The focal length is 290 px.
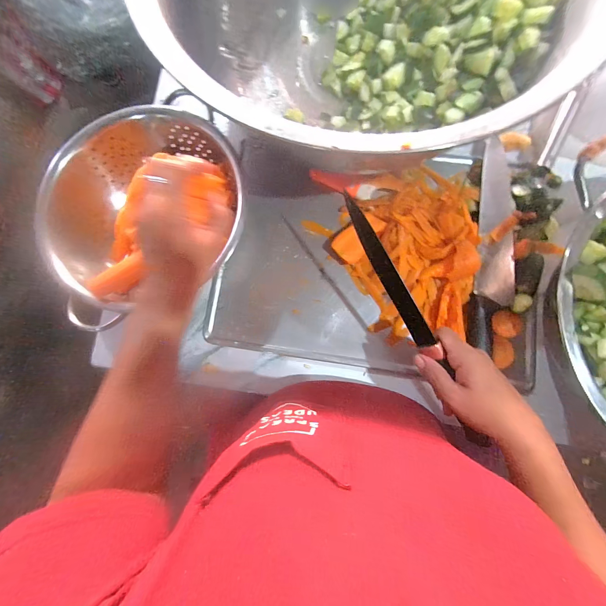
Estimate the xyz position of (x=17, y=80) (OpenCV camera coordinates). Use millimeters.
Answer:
(-1175, -917, 1182)

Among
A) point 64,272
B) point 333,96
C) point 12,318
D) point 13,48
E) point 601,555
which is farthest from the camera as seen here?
point 12,318

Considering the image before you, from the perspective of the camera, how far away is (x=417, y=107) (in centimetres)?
40.3

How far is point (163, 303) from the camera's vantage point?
0.261 metres

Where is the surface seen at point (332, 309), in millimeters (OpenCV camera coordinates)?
(43, 10, 418)

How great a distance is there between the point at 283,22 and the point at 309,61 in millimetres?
86

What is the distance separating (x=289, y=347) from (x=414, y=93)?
1.320 feet

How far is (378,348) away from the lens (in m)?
0.403

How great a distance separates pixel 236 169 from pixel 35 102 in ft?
5.164

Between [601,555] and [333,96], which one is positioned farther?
[333,96]

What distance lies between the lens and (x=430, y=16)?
0.396 metres

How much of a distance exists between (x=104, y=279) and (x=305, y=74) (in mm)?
439

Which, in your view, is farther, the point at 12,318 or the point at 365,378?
the point at 12,318

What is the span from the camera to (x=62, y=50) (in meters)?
1.164

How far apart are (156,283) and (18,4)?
5.171 ft

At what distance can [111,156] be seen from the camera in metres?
0.416

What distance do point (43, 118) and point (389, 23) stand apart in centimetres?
163.0

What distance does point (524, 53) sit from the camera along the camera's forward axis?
0.340m

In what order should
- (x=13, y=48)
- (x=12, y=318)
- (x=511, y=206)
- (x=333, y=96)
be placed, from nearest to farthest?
(x=511, y=206) < (x=333, y=96) < (x=13, y=48) < (x=12, y=318)

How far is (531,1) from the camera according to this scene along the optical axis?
0.338 m

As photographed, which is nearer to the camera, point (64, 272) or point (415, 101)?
point (64, 272)

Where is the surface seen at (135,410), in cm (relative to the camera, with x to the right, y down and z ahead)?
(-14.8, 9.5, 25.4)

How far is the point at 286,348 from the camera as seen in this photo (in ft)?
1.354
